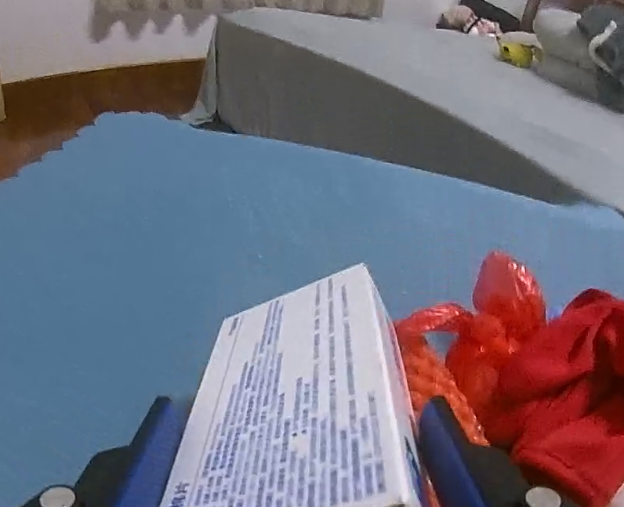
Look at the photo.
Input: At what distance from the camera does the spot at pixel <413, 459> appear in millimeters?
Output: About 90 mm.
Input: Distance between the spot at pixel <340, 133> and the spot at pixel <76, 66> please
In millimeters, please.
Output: About 1506 mm.
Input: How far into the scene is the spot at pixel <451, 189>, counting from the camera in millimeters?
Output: About 414 mm.
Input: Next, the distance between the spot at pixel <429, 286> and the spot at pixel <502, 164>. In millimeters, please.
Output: About 645 mm.
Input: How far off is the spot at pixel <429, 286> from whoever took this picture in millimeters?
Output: About 294 mm.
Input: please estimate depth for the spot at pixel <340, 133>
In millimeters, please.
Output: About 1264 mm.
